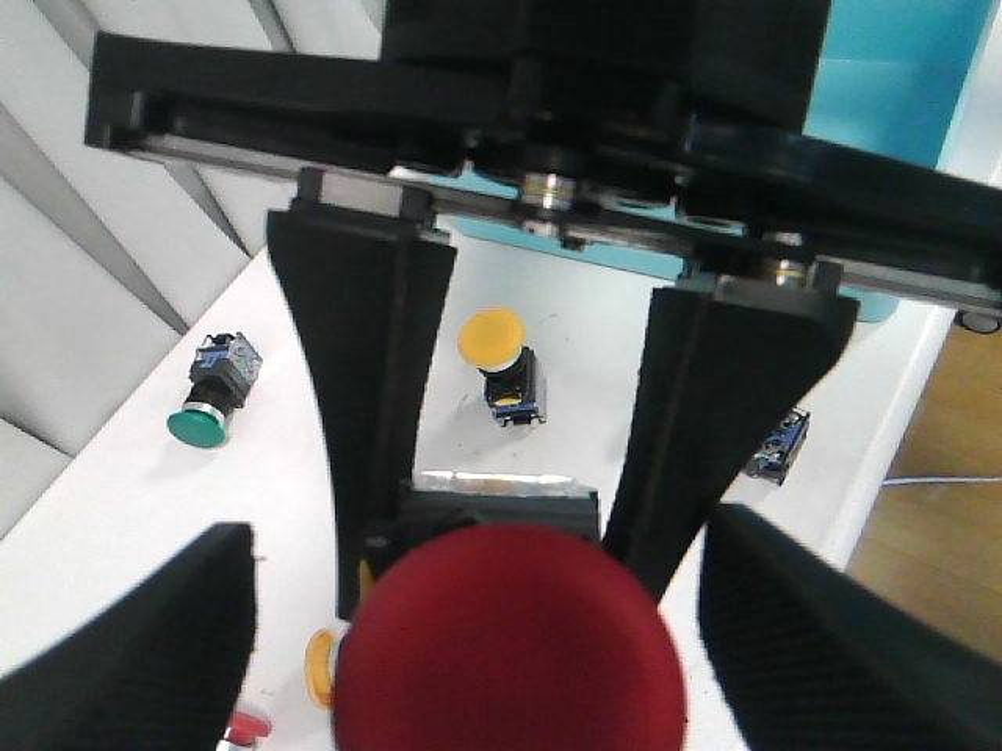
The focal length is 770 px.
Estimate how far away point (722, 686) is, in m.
0.101
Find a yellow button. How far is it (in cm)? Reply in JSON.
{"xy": [493, 338], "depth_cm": 41.1}
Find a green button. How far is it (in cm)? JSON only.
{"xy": [205, 410], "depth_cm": 49.3}
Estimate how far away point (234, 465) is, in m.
0.506
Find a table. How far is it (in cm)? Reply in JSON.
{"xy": [127, 518], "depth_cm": 50.4}
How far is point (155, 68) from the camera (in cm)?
11.7
